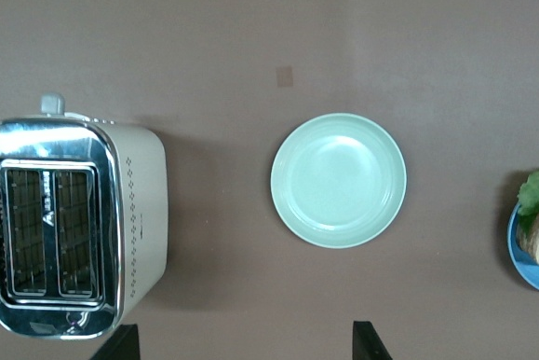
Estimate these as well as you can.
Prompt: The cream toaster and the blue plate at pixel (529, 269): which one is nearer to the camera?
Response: The cream toaster, I think.

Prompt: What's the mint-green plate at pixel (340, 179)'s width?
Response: Somewhere near 8 inches.

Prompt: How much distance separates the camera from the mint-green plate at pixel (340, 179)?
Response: Estimated at 21 inches.

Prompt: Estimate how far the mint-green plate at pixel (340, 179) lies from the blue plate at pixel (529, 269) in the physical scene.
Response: Somewhere around 13 inches.

